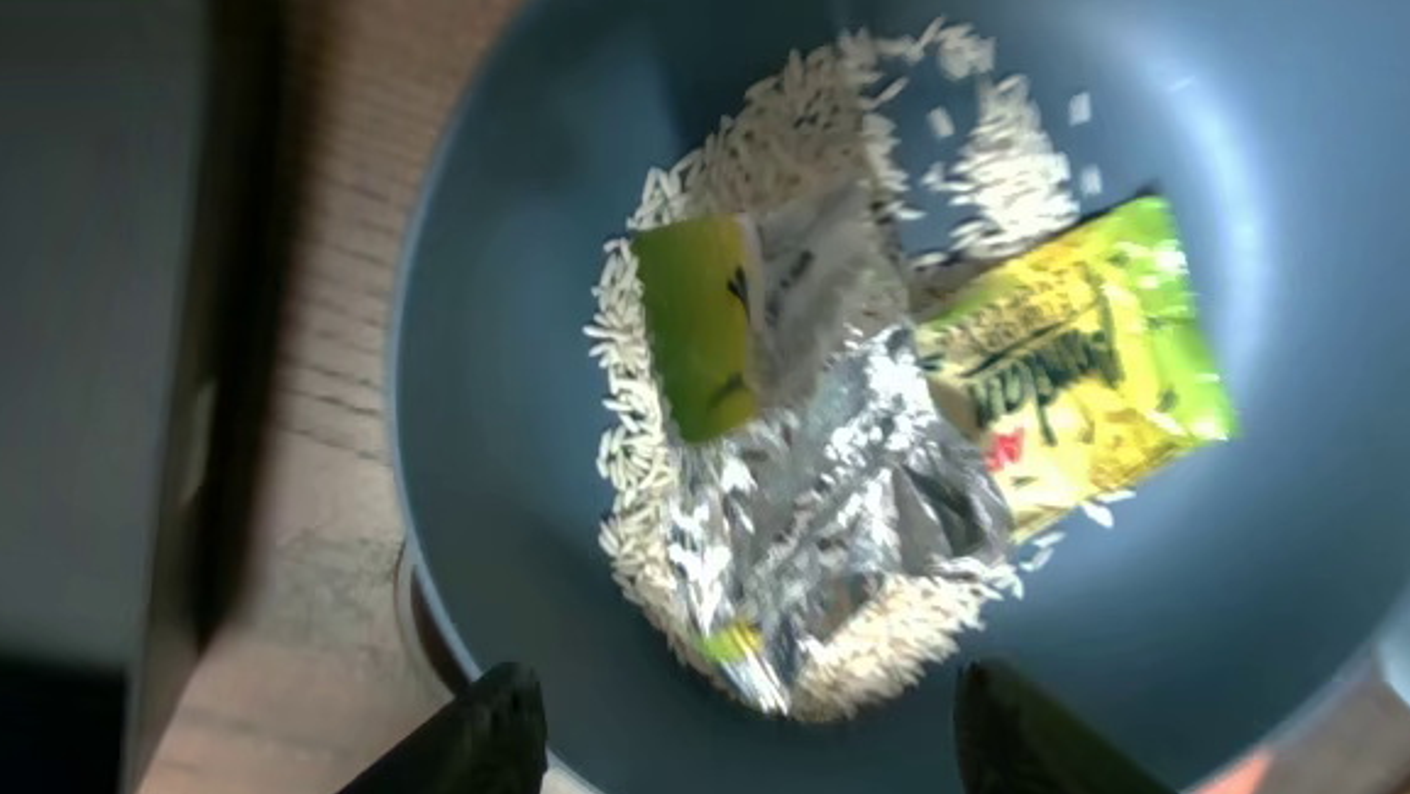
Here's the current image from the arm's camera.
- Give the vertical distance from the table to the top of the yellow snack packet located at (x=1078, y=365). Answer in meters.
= 0.034
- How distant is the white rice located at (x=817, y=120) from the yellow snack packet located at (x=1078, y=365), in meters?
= 0.070
